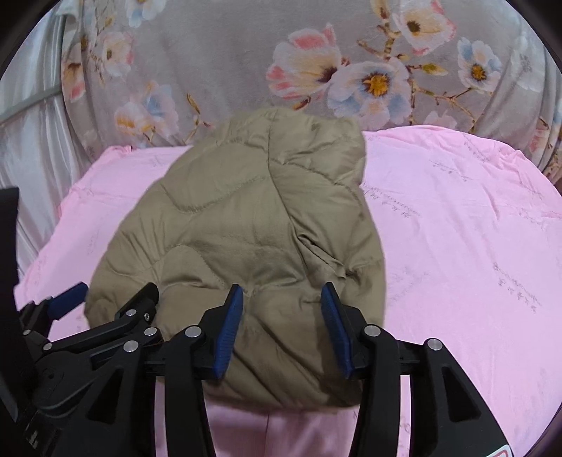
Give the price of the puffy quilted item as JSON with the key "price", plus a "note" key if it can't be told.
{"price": null, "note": "can't tell from the photo"}
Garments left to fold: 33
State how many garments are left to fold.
33 garments
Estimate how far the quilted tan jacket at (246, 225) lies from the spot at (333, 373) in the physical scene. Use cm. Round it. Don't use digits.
eleven centimetres
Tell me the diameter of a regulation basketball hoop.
18 inches (about 46 cm)
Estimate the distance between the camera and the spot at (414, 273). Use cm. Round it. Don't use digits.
twenty centimetres
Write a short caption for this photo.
Robot gripper reaching for a puffy item
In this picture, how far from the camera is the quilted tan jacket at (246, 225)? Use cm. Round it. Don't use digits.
fifteen centimetres
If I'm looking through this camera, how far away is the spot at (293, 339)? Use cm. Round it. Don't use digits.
eleven centimetres
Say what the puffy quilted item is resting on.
It is resting on a pink surface.
